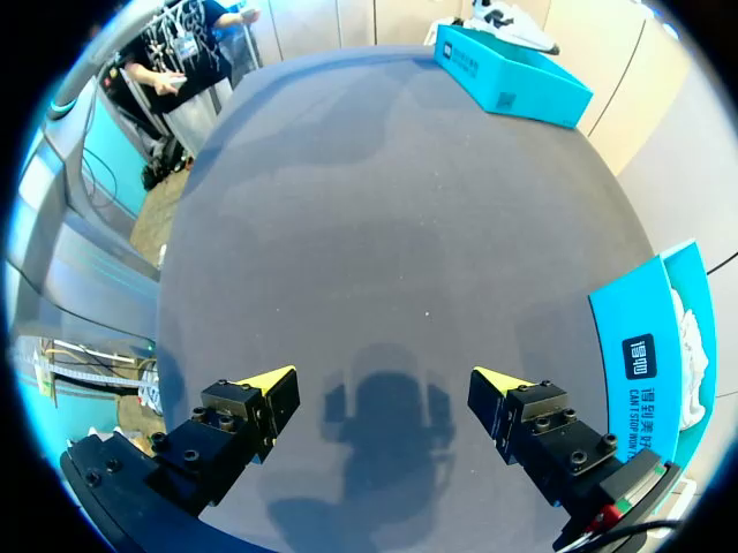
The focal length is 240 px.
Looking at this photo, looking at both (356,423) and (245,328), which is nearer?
(356,423)

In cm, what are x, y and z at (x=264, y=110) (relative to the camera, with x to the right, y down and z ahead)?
(-28.2, -40.6, 40.7)

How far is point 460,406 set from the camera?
0.22m

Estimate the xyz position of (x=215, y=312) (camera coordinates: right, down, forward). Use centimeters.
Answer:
(-21.9, 3.8, 25.5)

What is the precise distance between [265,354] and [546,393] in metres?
0.26

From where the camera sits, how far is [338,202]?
0.30 meters

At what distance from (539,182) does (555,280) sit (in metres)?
0.18

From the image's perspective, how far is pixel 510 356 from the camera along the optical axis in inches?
9.34

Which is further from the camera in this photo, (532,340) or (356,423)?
(532,340)

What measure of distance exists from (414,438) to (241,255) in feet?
1.00

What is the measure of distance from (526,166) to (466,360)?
338mm

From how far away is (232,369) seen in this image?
233 mm

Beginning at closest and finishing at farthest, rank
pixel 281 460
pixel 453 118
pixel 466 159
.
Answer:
pixel 281 460
pixel 466 159
pixel 453 118

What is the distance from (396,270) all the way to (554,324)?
211mm

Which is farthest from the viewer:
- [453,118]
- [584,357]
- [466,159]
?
[453,118]

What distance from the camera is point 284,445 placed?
206 mm

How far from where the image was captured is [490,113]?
0.39 m

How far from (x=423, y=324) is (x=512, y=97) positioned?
19.48 inches

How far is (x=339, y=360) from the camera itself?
0.786ft

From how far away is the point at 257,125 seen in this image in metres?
0.39

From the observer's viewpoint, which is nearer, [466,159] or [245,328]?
[245,328]

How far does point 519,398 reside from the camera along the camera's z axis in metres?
0.07

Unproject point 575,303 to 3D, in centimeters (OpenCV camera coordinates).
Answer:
(25.9, 2.8, 25.5)
